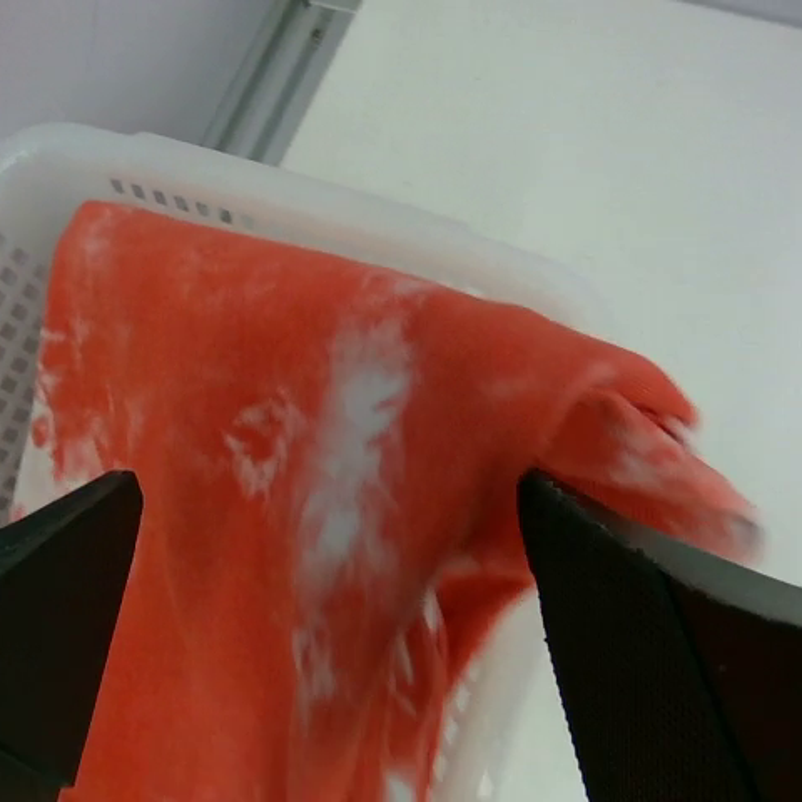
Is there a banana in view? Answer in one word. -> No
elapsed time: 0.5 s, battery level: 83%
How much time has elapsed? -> 0.5 seconds have elapsed.
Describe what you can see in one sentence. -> An orange-red cloth with white patches lies in and over the edge of a white plastic basket with small holes, on a white surface, with dark gripper fingers at the sides.
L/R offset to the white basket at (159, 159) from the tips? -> Laterally, the white basket at (159, 159) lies away from the gripper tips by 6.6cm to the left.
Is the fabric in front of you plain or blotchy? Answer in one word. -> Blotchy
